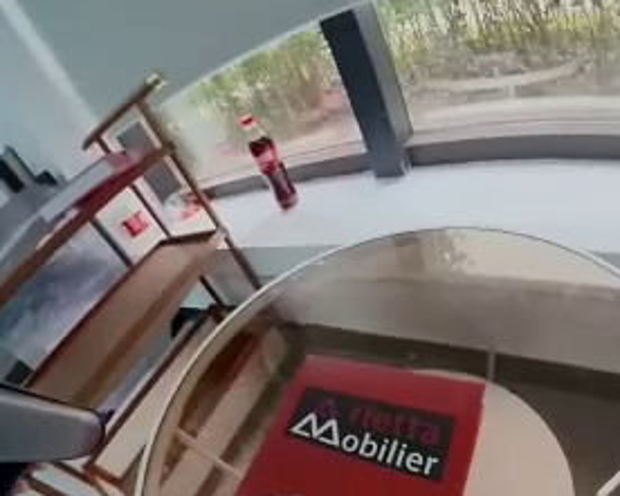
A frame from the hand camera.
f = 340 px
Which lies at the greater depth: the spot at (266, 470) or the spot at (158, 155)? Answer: spot at (158, 155)
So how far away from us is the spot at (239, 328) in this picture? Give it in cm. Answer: 49.9
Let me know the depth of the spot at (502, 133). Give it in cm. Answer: 68.9
